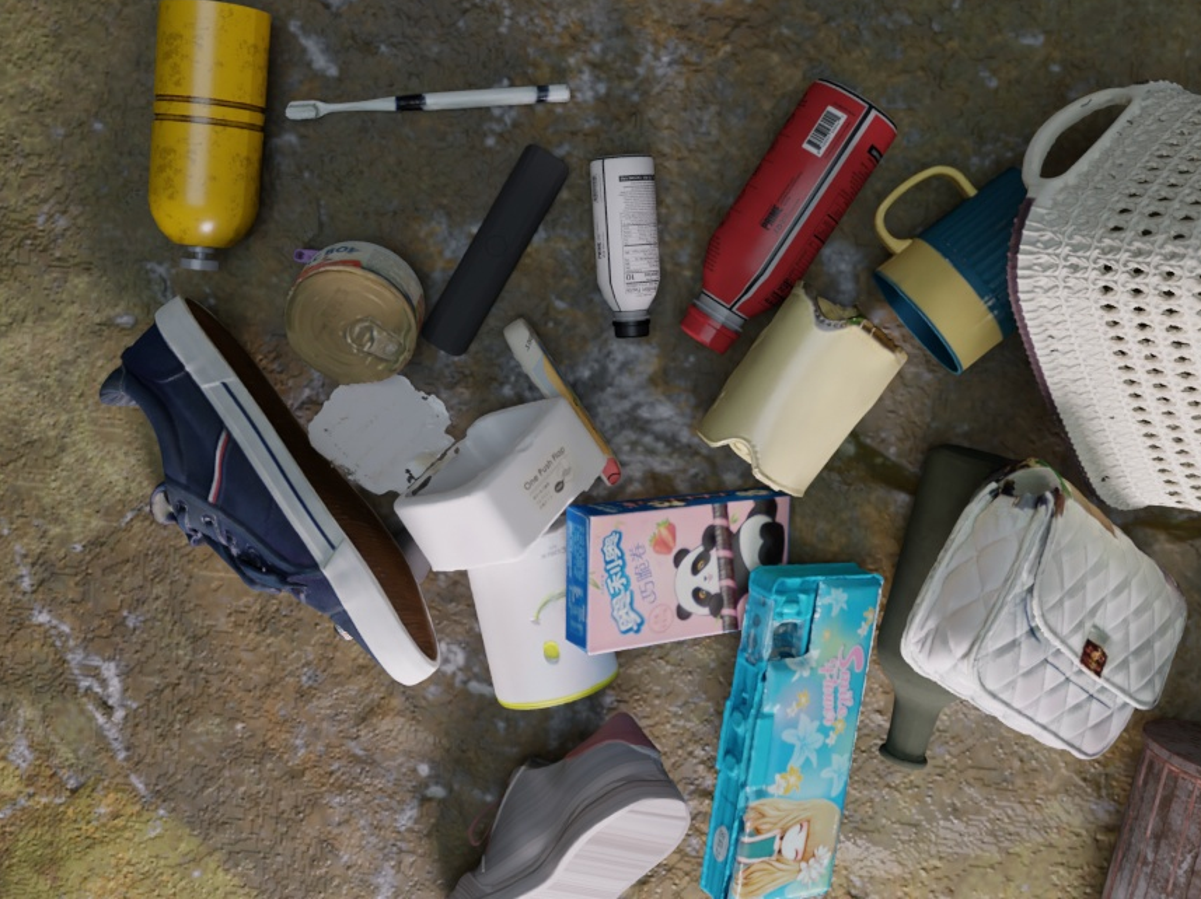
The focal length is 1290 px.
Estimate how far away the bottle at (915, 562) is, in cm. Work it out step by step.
Opposite edges: (968, 447), (892, 761)
Real span parallel to the image plane ≈ 20.8 cm
Apparent span = √((968 − 892)² + (761 − 447)²) = 323 px
Distance from the camera = focal length × real span / apparent span = 1290 × 20.8 / 323 = 83.1 cm
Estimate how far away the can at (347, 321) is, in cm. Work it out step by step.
Opposite edges: (355, 240), (355, 383)
Real span parallel to the image plane ≈ 9.2 cm
Apparent span = 383 − 240 = 143 px
Distance from the camera = focal length × real span / apparent span = 1290 × 9.2 / 143 = 83.0 cm
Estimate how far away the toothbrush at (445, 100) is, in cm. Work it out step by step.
Opposite edges: (284, 111), (570, 93)
Real span parallel to the image plane ≈ 18.6 cm
Apparent span = √((570 − 284)² + (111 − 93)²) = 287 px
Distance from the camera = focal length × real span / apparent span = 1290 × 18.6 / 287 = 83.6 cm
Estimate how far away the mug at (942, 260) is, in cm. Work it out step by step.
Opposite edges: (947, 166), (949, 371)
Real span parallel to the image plane ≈ 12.6 cm
Apparent span = √((949 − 947)² + (371 − 166)²) = 205 px
Distance from the camera = focal length × real span / apparent span = 1290 × 12.6 / 205 = 79.3 cm
